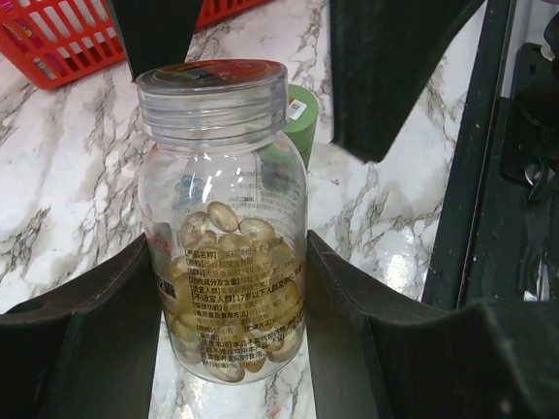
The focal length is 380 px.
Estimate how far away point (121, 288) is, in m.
0.092
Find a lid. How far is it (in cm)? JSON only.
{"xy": [213, 101], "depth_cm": 8.4}
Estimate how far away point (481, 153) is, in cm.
41.0
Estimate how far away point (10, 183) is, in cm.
40.9
